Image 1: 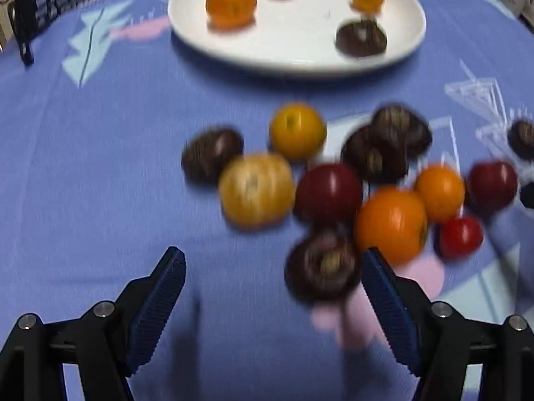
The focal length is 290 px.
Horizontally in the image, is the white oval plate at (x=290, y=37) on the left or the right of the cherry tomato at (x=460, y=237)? left
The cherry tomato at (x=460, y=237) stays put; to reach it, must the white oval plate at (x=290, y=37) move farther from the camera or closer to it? closer
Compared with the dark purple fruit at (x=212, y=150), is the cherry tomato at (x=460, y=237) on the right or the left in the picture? right
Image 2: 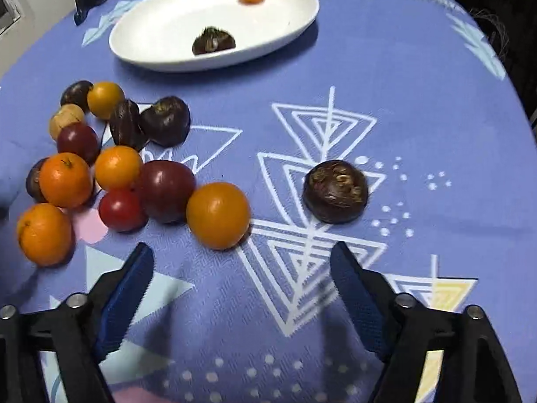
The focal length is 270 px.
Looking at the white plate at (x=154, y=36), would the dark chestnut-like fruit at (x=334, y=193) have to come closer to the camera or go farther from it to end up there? farther
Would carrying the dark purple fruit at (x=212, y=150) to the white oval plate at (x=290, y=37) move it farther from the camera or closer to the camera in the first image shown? farther
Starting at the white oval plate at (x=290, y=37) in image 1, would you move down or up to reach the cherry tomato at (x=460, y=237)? down
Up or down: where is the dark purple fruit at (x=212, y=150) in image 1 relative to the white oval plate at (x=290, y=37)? down
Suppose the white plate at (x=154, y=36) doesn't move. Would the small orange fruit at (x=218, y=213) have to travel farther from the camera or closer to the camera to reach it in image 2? farther
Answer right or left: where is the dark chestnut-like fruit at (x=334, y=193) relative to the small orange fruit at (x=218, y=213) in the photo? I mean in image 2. right
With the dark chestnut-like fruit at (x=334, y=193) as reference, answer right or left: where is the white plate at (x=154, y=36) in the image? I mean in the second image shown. left
